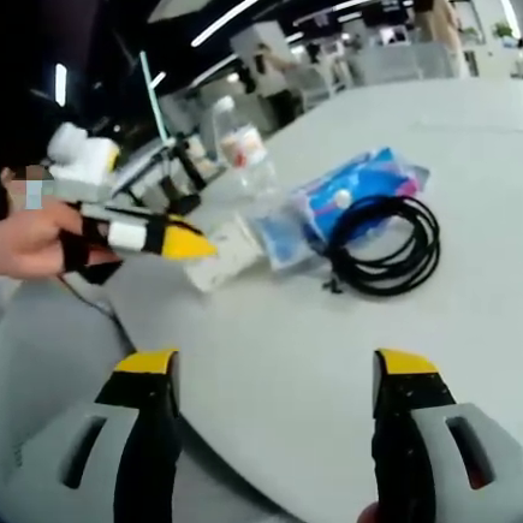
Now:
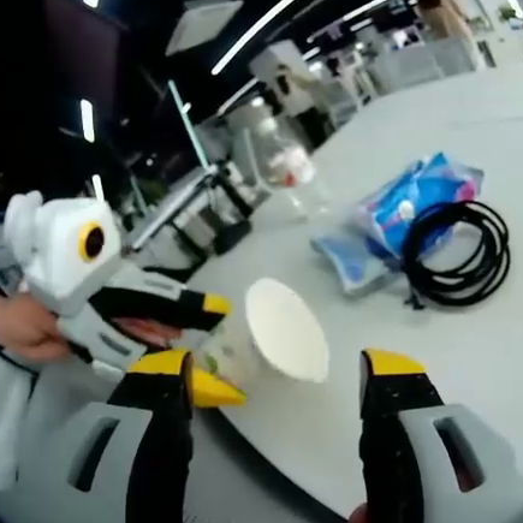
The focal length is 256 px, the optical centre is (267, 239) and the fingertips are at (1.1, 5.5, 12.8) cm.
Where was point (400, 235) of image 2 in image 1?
[331, 221]
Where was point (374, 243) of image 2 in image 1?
[307, 227]
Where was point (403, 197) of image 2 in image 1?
[341, 186]
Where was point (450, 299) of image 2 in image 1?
[371, 288]
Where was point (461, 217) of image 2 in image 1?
[396, 211]
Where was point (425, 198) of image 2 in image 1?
[364, 190]
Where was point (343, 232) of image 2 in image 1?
[281, 214]
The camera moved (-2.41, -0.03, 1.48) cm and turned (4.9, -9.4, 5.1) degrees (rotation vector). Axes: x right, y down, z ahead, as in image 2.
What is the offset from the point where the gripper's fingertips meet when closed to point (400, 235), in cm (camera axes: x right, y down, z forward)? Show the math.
Match in image 1: (331, 221)
Lens distortion: too large to triangulate
Estimated depth ≈ 23.0 cm
Right of the camera ≈ 13.3 cm
Down from the camera ≈ -0.4 cm
From the fingertips = (right, down, depth) - fingertips = (13.3, -0.4, 23.0) - (1.1, 5.5, 12.8) = (12.2, -5.9, 10.2) cm
Between the fingers? no
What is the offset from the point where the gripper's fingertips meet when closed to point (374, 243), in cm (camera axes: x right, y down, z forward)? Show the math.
Match in image 1: (307, 227)
Lens distortion: too large to triangulate
Estimated depth ≈ 25.8 cm
Right of the camera ≈ 11.5 cm
Down from the camera ≈ 0.5 cm
From the fingertips = (right, down, depth) - fingertips = (11.5, 0.5, 25.8) - (1.1, 5.5, 12.8) = (10.4, -5.0, 13.0) cm
Between the fingers? no
